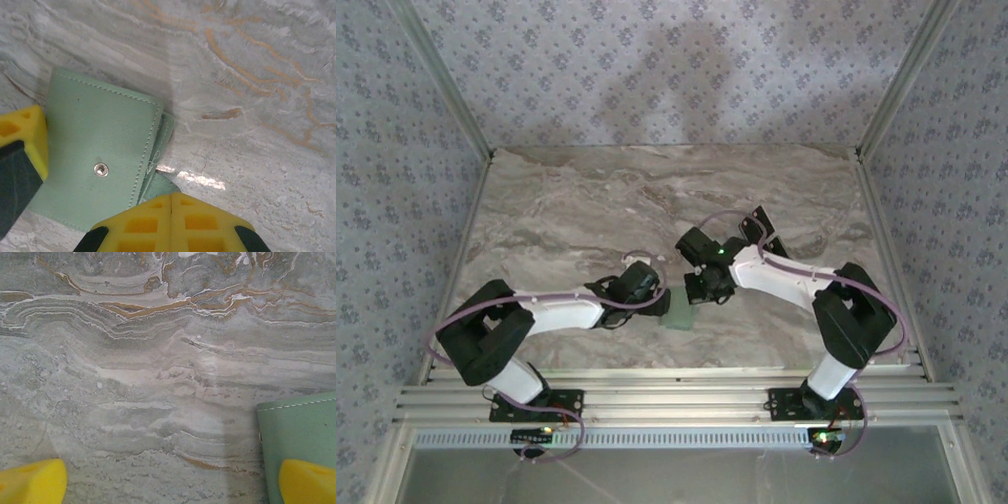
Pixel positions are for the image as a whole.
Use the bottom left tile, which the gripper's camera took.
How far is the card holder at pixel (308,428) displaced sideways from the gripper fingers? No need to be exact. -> 6 centimeters to the right.
